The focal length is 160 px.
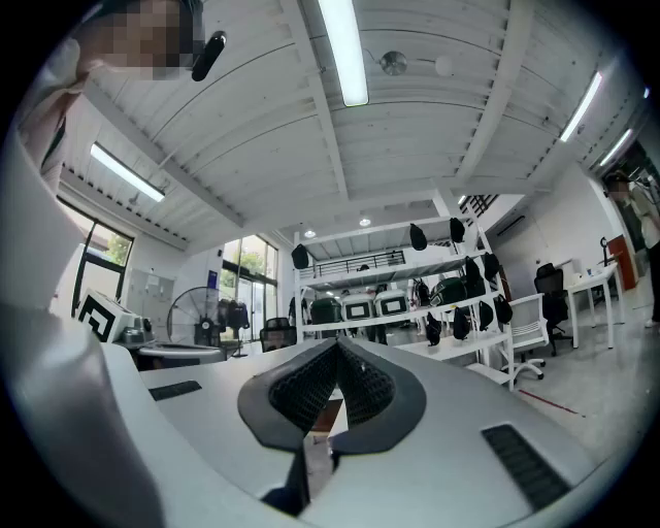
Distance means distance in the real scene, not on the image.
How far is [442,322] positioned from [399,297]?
3736 mm

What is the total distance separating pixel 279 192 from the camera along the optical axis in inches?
85.05

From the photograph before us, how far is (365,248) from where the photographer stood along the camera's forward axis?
1926 millimetres

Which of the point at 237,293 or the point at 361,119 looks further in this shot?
the point at 237,293

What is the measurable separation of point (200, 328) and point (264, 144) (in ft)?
6.744

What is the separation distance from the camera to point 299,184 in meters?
2.065

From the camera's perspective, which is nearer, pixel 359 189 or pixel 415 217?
pixel 359 189

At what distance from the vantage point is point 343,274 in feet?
4.589

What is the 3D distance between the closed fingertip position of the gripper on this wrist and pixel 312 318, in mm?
1500

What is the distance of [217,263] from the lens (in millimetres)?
3782

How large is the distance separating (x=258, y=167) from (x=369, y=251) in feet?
5.977

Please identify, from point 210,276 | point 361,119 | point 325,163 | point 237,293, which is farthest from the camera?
point 237,293

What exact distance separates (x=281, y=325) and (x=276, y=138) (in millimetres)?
2250

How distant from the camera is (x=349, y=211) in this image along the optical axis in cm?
233.2

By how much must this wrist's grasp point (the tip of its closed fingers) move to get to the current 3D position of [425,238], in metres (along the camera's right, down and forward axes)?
(0.807, -0.280, 1.198)

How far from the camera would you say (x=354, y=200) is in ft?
7.302

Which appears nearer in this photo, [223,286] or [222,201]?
[222,201]

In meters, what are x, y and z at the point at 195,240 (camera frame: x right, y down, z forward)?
(-3.286, -0.526, 2.846)

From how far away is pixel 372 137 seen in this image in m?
1.499

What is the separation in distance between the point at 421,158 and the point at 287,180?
6.232 ft

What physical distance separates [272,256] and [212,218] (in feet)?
13.889

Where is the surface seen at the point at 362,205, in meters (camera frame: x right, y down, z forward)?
(0.376, -0.875, 2.258)

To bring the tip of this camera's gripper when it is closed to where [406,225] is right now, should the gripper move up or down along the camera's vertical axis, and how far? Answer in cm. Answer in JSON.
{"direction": "up", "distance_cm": 42.9}

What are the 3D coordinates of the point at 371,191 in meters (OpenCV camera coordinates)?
(0.518, -1.097, 2.211)

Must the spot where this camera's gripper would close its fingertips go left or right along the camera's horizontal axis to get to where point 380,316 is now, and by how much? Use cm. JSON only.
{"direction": "right", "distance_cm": 39.9}

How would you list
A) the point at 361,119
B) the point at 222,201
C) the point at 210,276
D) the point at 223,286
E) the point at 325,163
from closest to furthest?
1. the point at 361,119
2. the point at 325,163
3. the point at 222,201
4. the point at 210,276
5. the point at 223,286

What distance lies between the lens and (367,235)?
1.598 metres
